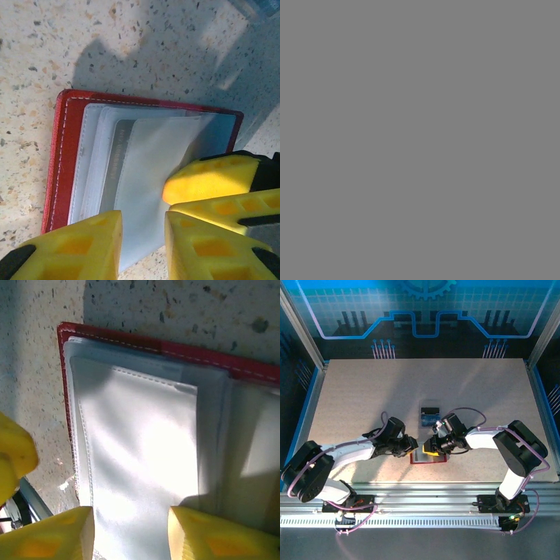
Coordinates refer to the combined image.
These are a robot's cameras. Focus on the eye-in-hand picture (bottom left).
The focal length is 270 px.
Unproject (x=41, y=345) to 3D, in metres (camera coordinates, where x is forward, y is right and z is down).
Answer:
(0.156, -0.058, -0.044)

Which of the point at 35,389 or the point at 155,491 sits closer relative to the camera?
the point at 155,491

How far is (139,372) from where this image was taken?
8.4 cm

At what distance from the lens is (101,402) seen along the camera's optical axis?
0.339 feet

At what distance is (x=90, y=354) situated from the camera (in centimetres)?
10.0

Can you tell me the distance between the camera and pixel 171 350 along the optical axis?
8.0 cm

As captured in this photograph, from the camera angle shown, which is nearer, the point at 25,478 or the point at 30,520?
the point at 25,478

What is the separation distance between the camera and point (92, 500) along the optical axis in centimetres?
13.8

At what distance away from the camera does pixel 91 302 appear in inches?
4.25

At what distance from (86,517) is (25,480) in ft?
0.815

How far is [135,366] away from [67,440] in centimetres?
9.8

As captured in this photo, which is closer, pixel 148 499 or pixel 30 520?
pixel 148 499

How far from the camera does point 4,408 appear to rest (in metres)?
0.269

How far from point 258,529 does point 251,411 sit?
0.034 metres

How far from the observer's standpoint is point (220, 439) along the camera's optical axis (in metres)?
0.073

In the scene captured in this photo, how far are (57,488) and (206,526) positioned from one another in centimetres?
16.2

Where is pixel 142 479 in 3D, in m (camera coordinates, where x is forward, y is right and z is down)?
(0.101, 0.001, 0.022)

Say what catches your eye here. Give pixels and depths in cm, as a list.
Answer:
- pale pocket sheet (140, 444): 9.5 cm
